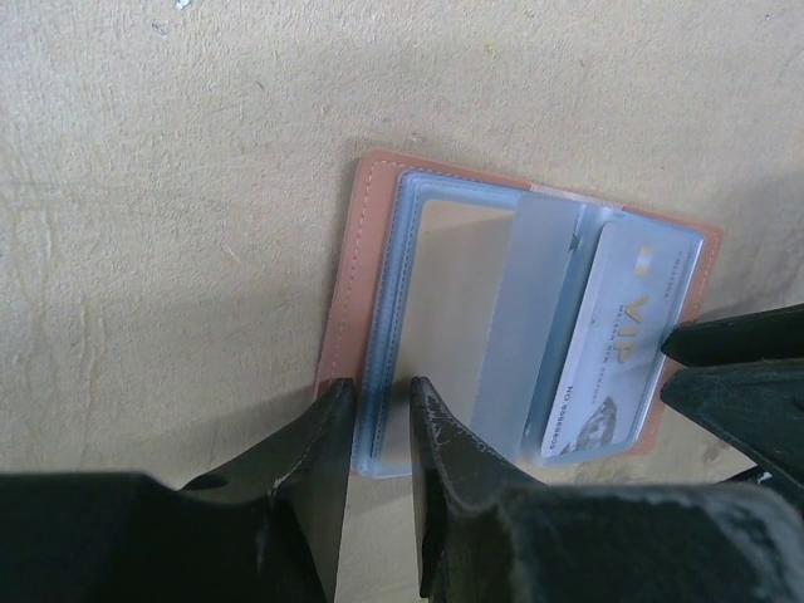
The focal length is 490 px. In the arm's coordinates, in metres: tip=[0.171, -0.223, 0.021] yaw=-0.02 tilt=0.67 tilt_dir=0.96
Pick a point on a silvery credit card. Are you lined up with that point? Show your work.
Silvery credit card: pixel (641, 275)
Going straight down, the gripper lands at: (376, 382)
Error right in the image ≈ 0.097 m
Error up in the image ≈ 0.027 m
Image right, in the arm's axes = (cos(yaw), sin(yaw)) = (cos(-0.02), sin(-0.02)) = (1.000, -0.020)
Image up, in the arm's axes = (-sin(yaw), cos(yaw)) = (0.020, 1.000)
Move = error right · image right + error up · image up = 0.097 · (1.000, -0.020) + 0.027 · (0.020, 1.000) = (0.098, 0.025) m
Goal = tip + move = (0.171, -0.223) + (0.098, 0.025) = (0.269, -0.198) m
Length of the move = √(0.098² + 0.025²) = 0.101 m
Lined up (within 0.02 m)? 0.101 ≥ 0.02, so no
